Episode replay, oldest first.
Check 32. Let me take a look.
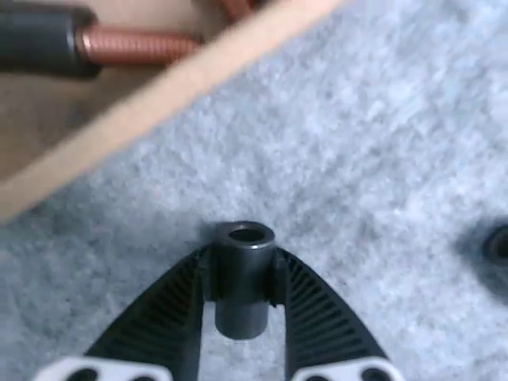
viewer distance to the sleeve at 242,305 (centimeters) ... 11.3
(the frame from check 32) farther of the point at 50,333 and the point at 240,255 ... point at 50,333
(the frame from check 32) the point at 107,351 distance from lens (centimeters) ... 7.8
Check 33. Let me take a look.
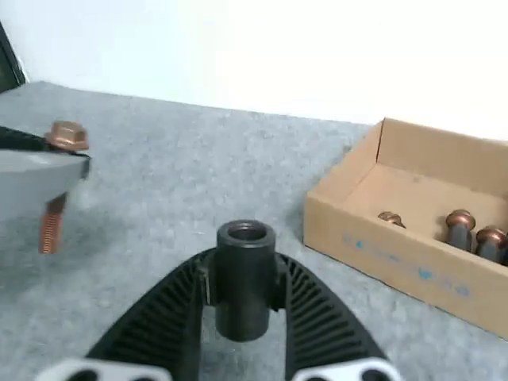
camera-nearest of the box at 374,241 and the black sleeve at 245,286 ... black sleeve
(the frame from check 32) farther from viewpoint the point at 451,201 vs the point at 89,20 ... point at 451,201
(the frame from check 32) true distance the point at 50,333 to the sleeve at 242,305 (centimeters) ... 8.2
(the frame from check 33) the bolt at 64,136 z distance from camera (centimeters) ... 17.9
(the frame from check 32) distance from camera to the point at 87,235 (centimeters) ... 12.2
